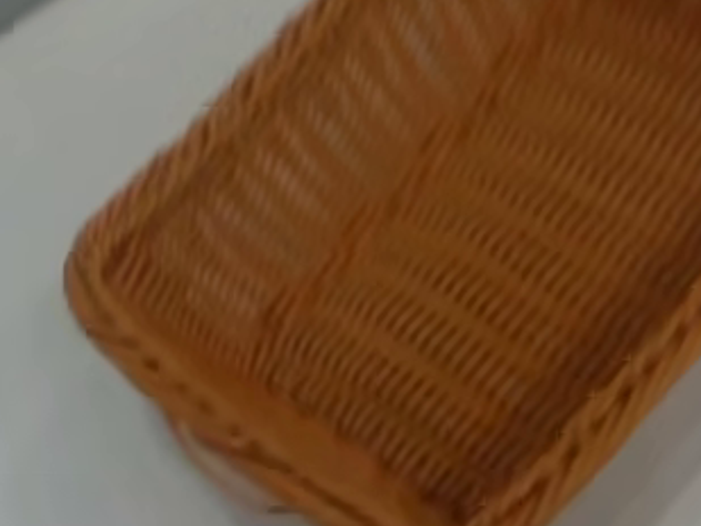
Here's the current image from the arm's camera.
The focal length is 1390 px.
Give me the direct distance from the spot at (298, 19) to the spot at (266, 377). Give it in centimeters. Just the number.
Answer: 12.6
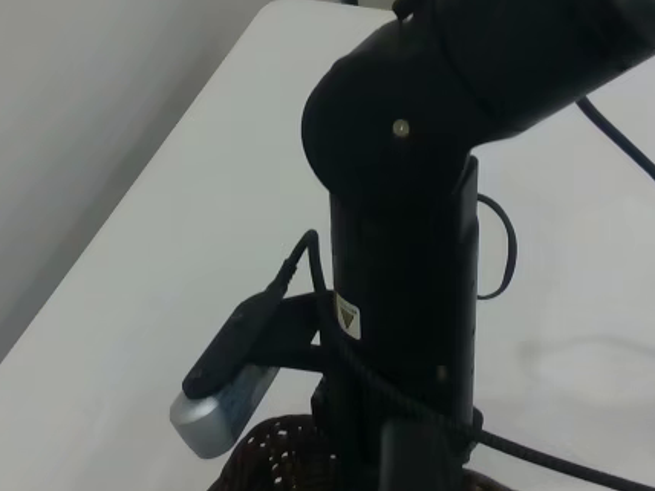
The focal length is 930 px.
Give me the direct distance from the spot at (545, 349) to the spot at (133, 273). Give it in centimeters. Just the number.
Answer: 31.4
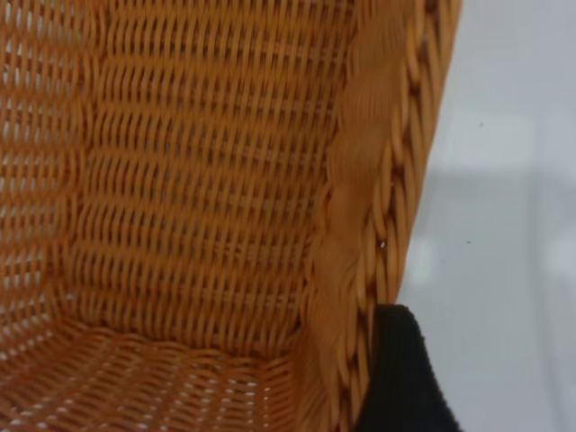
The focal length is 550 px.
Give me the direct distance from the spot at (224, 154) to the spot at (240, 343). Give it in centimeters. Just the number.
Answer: 9.0
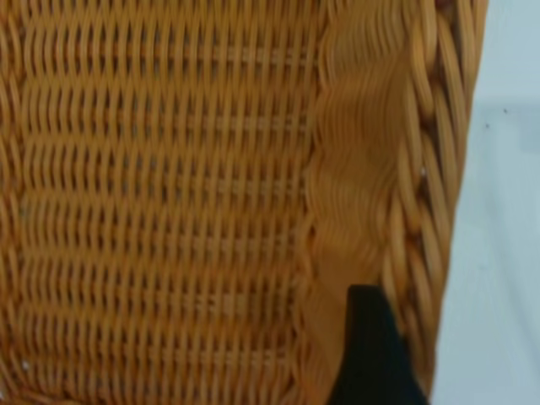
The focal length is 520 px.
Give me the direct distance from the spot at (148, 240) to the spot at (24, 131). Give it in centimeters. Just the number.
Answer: 6.8
